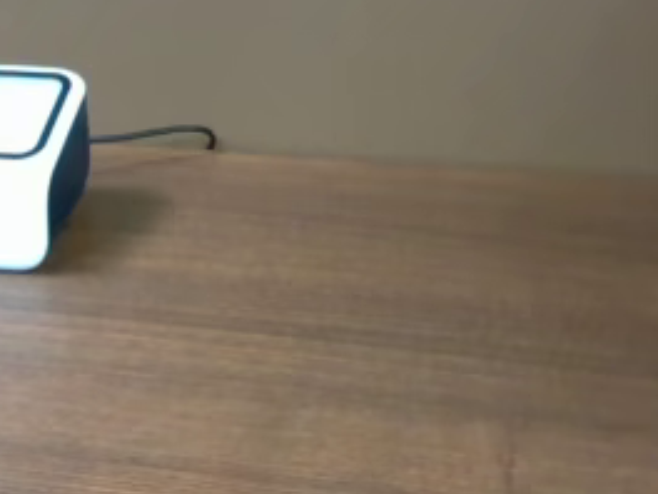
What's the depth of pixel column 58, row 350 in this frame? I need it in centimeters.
Approximately 41 centimeters
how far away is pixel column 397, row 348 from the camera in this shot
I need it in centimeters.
Approximately 43 centimeters
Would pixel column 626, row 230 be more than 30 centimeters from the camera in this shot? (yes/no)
Yes
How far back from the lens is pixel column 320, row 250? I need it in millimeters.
Approximately 515 millimeters
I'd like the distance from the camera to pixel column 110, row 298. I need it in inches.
Approximately 18 inches
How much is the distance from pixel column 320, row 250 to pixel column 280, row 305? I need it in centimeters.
Approximately 7 centimeters
